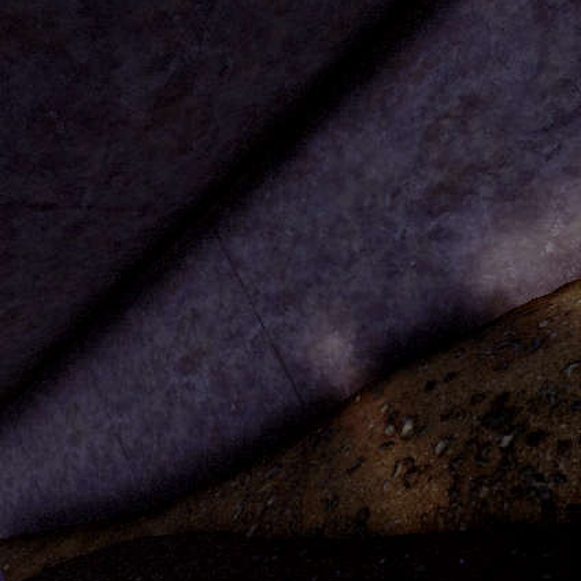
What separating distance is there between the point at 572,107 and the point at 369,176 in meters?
1.63

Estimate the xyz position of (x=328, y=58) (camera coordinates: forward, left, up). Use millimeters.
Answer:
(4197, -313, 2100)

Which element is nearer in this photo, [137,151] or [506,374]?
[506,374]

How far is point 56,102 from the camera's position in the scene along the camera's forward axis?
2.98m

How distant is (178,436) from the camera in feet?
21.4

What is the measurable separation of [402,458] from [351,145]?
10.0ft

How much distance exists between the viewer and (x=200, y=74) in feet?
11.5

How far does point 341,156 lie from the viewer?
4.69 m

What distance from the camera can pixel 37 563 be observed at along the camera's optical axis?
7.57m

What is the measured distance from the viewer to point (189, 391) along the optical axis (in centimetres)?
629

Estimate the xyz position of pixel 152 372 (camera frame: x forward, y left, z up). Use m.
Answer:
(6.70, 2.21, -1.31)

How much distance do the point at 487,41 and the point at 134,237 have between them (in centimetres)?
407

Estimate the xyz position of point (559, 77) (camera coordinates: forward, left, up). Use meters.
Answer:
(3.72, -2.02, 1.61)

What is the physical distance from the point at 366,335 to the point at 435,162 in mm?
1783

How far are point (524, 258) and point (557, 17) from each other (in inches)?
71.3

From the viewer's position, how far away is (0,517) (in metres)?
10.9

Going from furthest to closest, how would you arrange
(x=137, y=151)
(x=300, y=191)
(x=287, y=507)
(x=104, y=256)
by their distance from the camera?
1. (x=104, y=256)
2. (x=300, y=191)
3. (x=137, y=151)
4. (x=287, y=507)

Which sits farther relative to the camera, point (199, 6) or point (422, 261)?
point (422, 261)

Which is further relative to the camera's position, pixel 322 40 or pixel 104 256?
pixel 104 256

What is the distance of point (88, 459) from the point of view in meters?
8.05

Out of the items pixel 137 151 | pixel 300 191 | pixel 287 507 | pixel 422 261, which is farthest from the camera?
pixel 300 191

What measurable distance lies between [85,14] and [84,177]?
5.12 feet

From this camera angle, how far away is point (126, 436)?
7.28 metres
